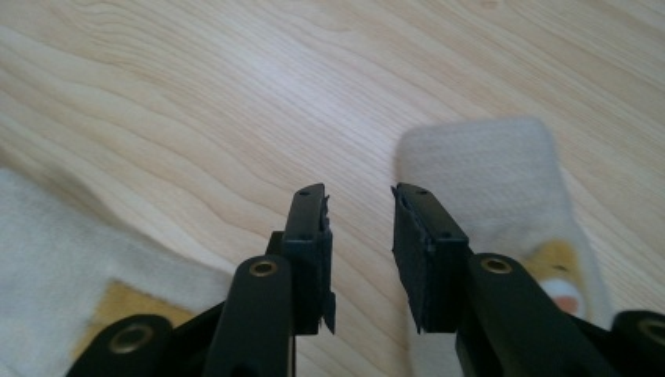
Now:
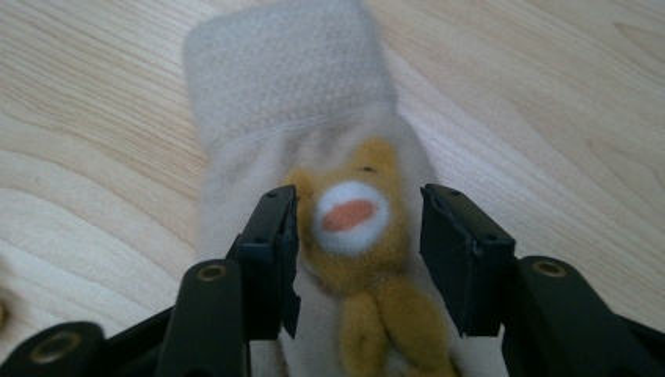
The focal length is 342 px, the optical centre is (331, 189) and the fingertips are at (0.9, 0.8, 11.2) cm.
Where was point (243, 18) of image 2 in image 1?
[459, 131]
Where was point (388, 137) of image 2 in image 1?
[567, 243]
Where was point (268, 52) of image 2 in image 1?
[481, 161]
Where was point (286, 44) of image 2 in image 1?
[494, 157]
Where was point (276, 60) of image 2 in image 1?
[487, 169]
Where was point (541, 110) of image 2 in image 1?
out of view
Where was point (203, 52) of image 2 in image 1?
[424, 153]
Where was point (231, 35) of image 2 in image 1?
[449, 143]
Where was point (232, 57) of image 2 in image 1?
[451, 161]
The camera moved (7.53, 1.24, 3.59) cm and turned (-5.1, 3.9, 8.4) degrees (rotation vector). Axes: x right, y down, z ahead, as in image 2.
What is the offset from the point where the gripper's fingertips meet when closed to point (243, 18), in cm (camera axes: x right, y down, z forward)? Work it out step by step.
Match in image 1: (459, 131)
Lens distortion: small
With the camera's turn undone = (459, 131) rotated by (5.1, -3.9, -8.4) degrees = (424, 84)
Disparity in x = 424 - 243 = 181 px
Pixels from centre = 424 - 331 = 93 px
Depth = (focal length · move right - pixels from centre · move ahead) / disparity = (342 · 7.53 - 93 · 3.59) / 181 = (2575.26 - 333.87) / 181 = 2241.39 / 181 = 12.4 cm
Right of the camera = (x - centre x) · depth / focal length = (243 - 331) · 12.4 / 342 = -3.2 cm
Down from the camera = (y - centre y) · depth / focal length = (18 - 189) · 12.4 / 342 = -6.2 cm
Offset = (right, down, depth) - fingertips = (-3.2, -6.2, 12.4) - (0.9, 0.8, 11.2) = (-4.1, -7.0, 1.2) cm
Is that point where the fingertips would close? no
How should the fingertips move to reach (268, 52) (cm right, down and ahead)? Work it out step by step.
Match in image 1: (481, 161)
Lens distortion: small
With the camera's turn undone = (481, 161) rotated by (5.1, -3.9, -8.4) degrees = (448, 112)
Disparity in x = 448 - 268 = 180 px
Pixels from centre = 448 - 331 = 117 px
Depth = (focal length · move right - pixels from centre · move ahead) / disparity = (342 · 7.53 - 117 · 3.59) / 180 = (2575.26 - 420.03) / 180 = 2155.23 / 180 = 12.0 cm
Right of the camera = (x - centre x) · depth / focal length = (268 - 331) · 12.0 / 342 = -2.2 cm
Down from the camera = (y - centre y) · depth / focal length = (52 - 189) · 12.0 / 342 = -4.8 cm
Offset = (right, down, depth) - fingertips = (-2.2, -4.8, 12.0) - (0.9, 0.8, 11.2) = (-3.1, -5.6, 0.8) cm
Is that point where the fingertips would close? no
